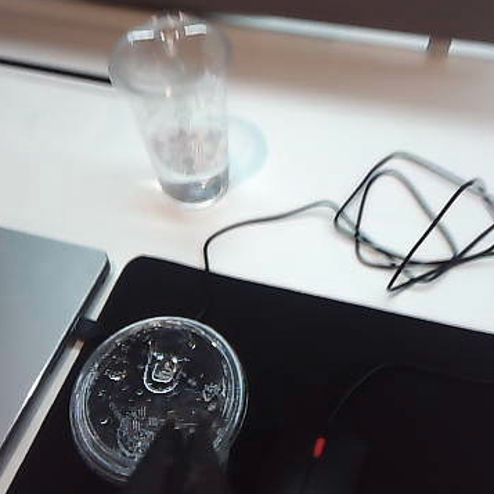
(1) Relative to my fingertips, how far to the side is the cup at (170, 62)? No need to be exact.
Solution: left: 2 in
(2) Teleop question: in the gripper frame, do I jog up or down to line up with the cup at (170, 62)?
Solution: down
